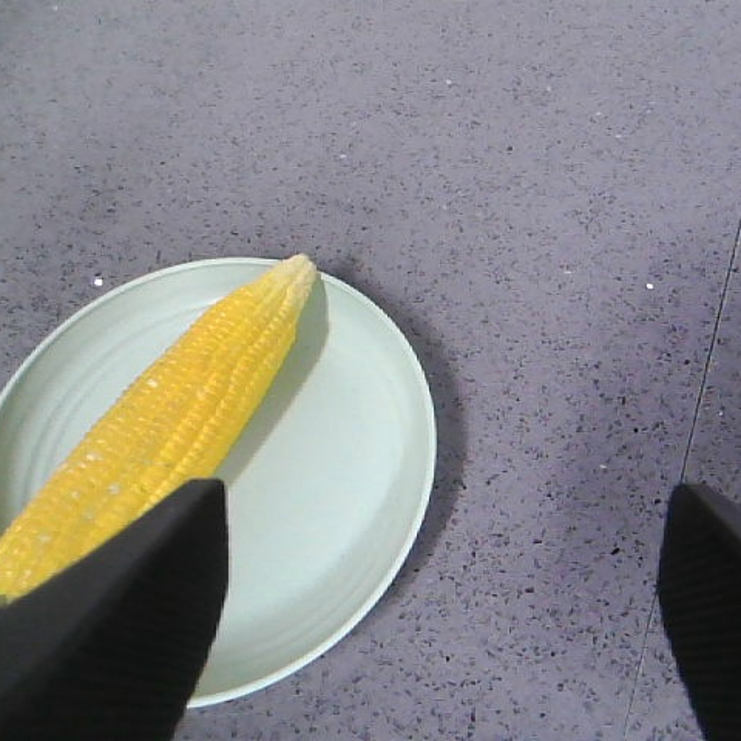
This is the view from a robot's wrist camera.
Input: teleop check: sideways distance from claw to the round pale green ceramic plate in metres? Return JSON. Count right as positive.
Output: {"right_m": -0.05}
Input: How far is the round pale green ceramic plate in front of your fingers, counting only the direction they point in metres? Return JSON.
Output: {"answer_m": 0.20}
